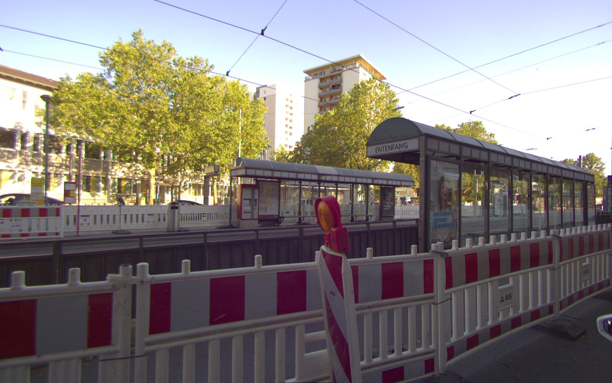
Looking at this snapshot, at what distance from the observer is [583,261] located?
4.32 meters

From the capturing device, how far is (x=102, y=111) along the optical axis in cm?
2551

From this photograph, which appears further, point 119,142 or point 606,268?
point 119,142

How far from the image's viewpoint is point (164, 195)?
1720 inches

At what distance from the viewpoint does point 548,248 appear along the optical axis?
355cm

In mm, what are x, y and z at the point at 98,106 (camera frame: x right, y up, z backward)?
(-19273, 7702, -28857)

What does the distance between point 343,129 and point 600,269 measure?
40.9m

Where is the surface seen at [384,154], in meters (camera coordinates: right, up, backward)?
(1.96, 0.96, -8.10)

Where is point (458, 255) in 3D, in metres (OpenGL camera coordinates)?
(3.59, -1.41, -7.49)

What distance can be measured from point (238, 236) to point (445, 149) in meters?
8.03

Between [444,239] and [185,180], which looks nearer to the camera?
[444,239]

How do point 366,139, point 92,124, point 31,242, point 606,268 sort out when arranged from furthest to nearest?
1. point 92,124
2. point 366,139
3. point 606,268
4. point 31,242

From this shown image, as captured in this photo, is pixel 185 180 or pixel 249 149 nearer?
pixel 249 149

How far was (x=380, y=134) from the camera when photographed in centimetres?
725

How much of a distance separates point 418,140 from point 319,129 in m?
48.3

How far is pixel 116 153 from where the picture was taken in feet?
104

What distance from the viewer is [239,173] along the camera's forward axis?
585 inches

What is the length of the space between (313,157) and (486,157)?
155 ft

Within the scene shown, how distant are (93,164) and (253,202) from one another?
3067cm

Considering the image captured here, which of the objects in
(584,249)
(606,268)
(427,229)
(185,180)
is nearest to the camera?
(584,249)

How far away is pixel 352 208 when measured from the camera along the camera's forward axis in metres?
19.8

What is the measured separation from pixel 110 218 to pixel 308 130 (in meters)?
45.8

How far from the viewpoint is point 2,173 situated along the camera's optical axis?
29403 millimetres
